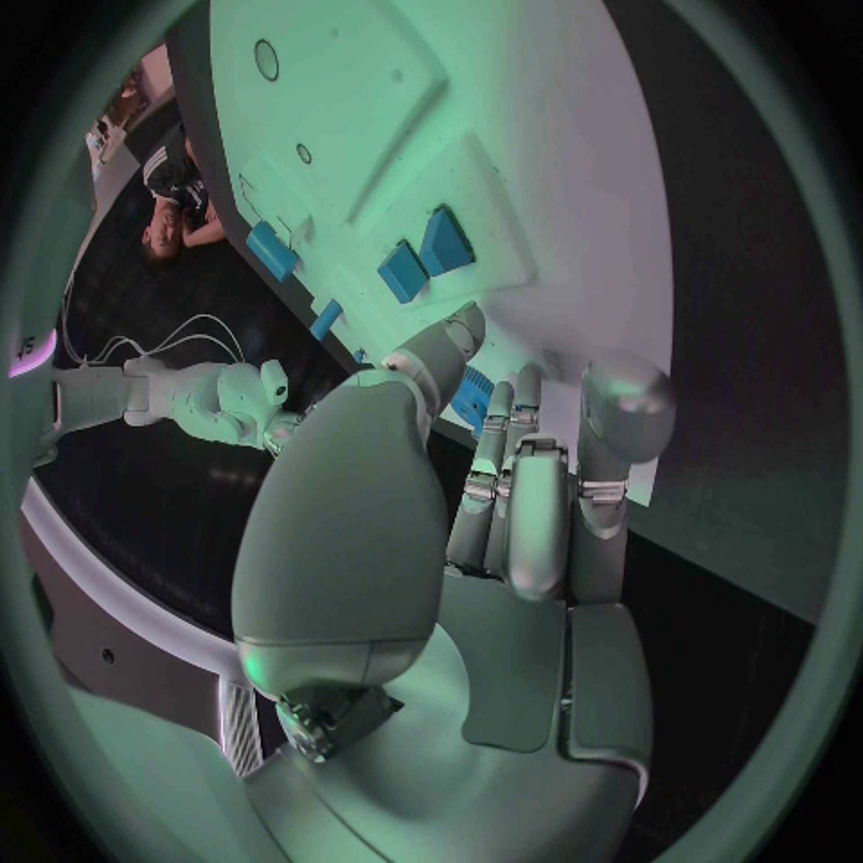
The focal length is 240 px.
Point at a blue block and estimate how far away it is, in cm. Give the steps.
Position in the image: (403, 270)
Edges: (390, 254), (417, 292)
Apparent size = √((417 - 390)² + (292 - 254)²) = 47 px
Real size ≈ 2.1 cm
Distance from the camera = focal length × real size / apparent size = 240 × 2.1 / 47 = 10.7 cm
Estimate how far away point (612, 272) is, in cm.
6.5
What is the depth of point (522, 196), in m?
0.07
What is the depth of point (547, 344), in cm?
11.3
